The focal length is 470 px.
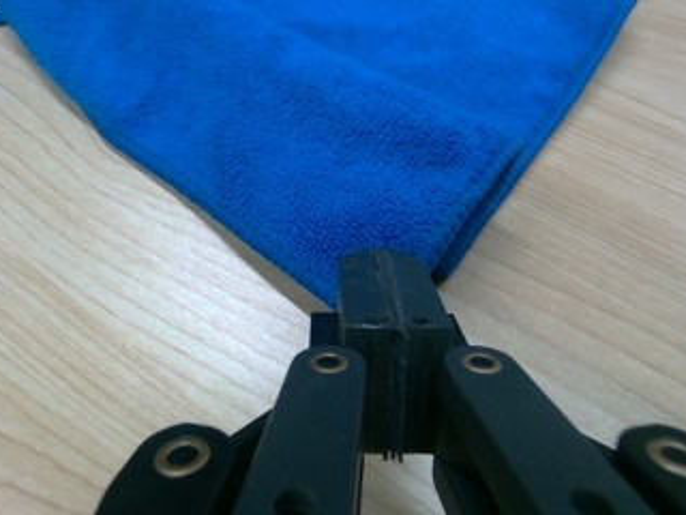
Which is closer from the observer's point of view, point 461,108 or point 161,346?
point 161,346

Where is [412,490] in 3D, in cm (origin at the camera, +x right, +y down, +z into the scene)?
(1.6, 5.4, 10.7)

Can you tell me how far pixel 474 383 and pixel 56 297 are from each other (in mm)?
123

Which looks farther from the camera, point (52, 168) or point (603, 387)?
point (52, 168)

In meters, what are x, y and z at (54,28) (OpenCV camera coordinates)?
(-0.119, -0.095, 0.189)

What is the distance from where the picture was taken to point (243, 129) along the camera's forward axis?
15.6cm

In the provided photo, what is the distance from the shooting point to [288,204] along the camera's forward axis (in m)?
0.14

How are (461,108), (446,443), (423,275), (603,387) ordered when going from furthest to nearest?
(461,108), (603,387), (423,275), (446,443)

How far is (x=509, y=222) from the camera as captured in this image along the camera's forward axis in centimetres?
14.4

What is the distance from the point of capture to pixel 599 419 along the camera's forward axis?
115mm

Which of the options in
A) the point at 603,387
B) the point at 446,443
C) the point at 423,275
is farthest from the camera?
the point at 603,387

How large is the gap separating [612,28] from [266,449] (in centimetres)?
19.7

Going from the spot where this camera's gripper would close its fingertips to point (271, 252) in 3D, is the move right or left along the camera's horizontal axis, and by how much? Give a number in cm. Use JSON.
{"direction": "left", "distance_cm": 2.8}

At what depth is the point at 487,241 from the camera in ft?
0.46

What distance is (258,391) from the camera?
119 mm

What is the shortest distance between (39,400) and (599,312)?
0.495 ft

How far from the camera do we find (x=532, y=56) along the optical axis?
178 millimetres

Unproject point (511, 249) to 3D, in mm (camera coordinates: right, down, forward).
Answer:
(50, -2, 139)

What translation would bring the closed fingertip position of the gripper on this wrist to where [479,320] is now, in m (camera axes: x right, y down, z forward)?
(0.030, 0.011, 0.016)

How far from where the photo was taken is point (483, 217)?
0.442 feet

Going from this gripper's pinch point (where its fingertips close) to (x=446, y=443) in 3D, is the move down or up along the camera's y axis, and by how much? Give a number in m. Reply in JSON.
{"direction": "down", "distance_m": 0.022}

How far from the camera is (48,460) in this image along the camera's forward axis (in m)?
0.11

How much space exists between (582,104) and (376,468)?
145 millimetres

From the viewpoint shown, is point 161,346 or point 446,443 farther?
point 161,346

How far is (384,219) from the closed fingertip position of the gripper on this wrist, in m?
0.02

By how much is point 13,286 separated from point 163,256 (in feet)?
0.14

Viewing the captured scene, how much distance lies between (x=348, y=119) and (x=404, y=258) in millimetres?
62
